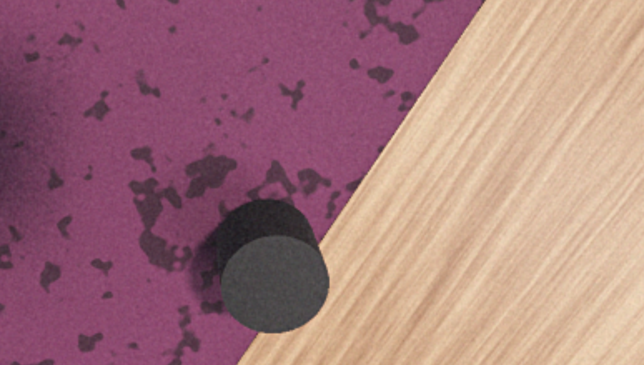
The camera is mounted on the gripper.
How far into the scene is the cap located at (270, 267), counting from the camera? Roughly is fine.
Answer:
Around 8 inches
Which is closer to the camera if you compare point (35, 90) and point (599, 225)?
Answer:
Point (35, 90)
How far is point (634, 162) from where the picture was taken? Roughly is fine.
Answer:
Around 9 inches
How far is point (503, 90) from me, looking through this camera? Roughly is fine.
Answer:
Around 8 inches
